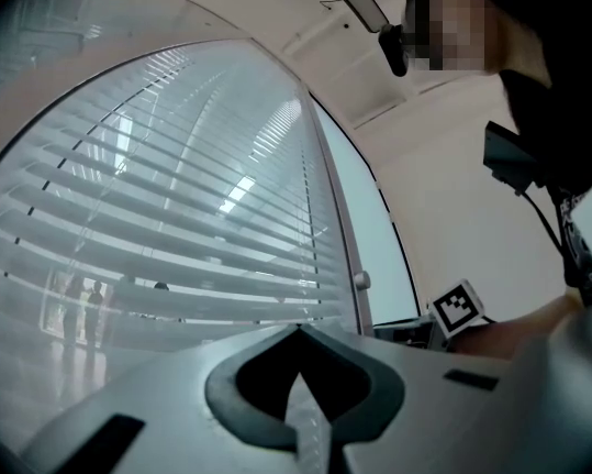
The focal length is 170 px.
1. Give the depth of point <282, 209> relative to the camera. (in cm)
21.8cm
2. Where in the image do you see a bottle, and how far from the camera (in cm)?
I can't spot any bottle.
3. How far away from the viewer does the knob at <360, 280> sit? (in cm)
26.9cm
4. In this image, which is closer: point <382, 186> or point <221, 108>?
point <221, 108>
